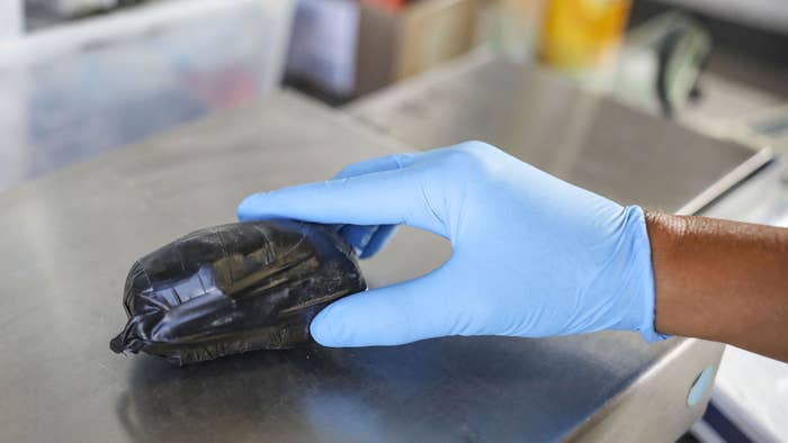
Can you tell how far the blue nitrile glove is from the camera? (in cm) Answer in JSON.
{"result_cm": 53.5}
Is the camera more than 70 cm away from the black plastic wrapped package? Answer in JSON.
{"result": false}
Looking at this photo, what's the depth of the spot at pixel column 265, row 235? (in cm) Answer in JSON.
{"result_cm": 53.3}
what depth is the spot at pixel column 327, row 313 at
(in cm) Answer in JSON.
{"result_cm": 52.9}
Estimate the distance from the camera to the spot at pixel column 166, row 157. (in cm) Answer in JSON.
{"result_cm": 67.6}
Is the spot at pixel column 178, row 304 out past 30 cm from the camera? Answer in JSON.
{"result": true}
